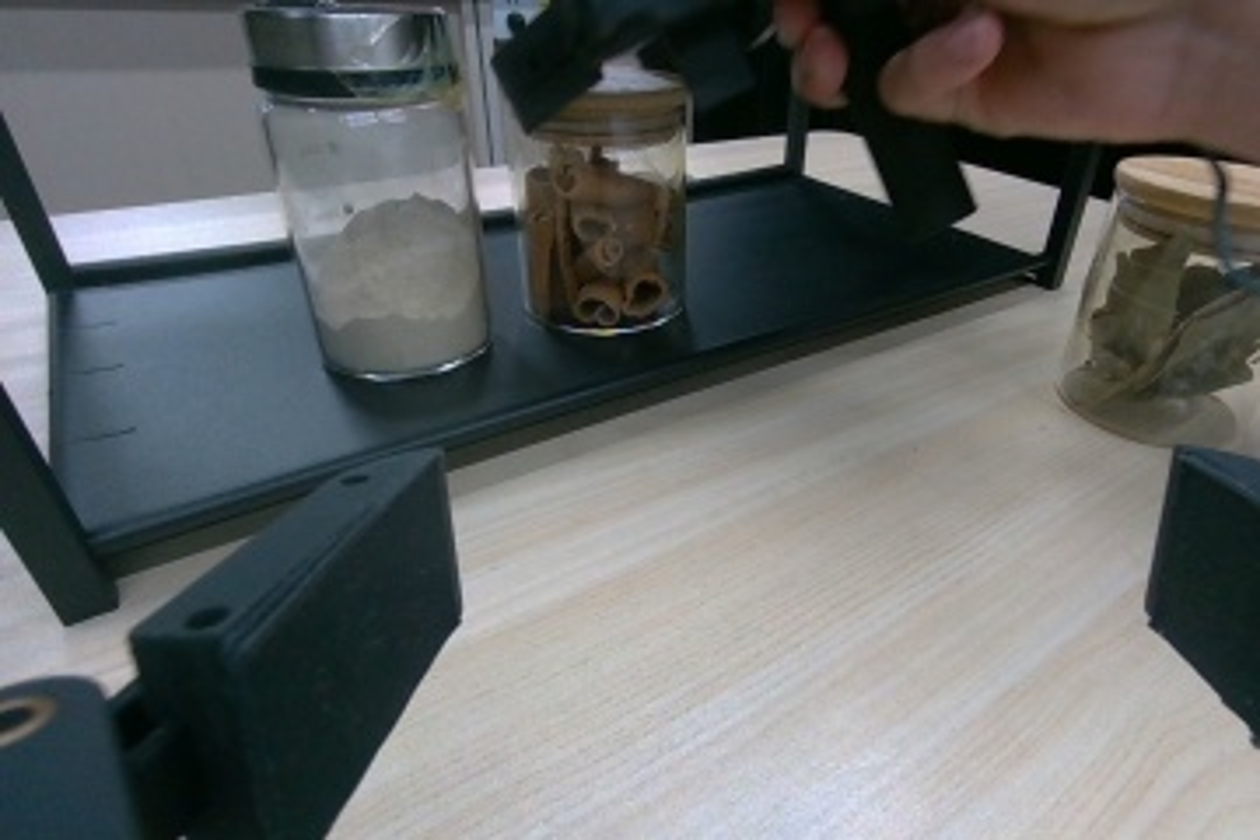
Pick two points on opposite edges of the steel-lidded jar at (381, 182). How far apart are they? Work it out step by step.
True span ≈ 5.6 cm
Opposite edges: (284, 201), (466, 167)
Span in the image = √((466 − 284)² + (201 − 167)²) = 185 px
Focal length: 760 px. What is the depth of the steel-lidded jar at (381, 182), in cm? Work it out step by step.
Depth = focal length × true span ÷ span in the image = 760 × 5.6 ÷ 185 = 23.0 cm
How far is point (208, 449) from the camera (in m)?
0.23
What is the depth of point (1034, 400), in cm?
30.5
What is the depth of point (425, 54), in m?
0.23
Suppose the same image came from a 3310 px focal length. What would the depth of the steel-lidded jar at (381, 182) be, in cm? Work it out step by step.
Depth = focal length × true span ÷ span in the image = 3310 × 5.6 ÷ 185 = 100.2 cm
